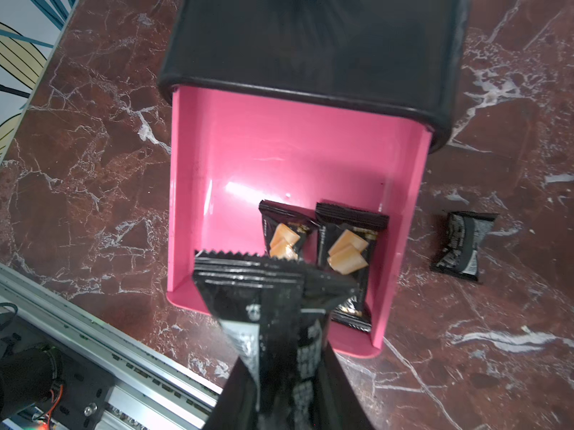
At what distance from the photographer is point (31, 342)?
326 mm

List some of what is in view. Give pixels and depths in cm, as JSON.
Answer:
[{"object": "pink drawer", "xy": [282, 148], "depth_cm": 19.3}]

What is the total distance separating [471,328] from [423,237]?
0.10m

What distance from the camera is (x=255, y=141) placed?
7.72 inches

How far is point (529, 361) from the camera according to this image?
262 mm

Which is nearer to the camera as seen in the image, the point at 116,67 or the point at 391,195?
the point at 391,195

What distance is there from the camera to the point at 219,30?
0.487 feet

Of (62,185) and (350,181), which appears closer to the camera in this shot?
(350,181)

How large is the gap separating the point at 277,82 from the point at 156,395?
14.67 inches

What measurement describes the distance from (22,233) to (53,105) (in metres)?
0.20

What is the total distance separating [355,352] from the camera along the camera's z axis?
16.8 cm

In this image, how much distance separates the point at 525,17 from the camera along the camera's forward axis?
308 millimetres

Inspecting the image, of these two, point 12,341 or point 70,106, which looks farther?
point 70,106

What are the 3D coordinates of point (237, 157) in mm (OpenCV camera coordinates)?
(-42, -45, 201)

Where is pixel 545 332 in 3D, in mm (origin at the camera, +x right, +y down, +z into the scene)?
(278, 118, 264)

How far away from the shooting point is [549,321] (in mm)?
264

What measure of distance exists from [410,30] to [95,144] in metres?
0.43

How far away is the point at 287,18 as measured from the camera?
0.14m
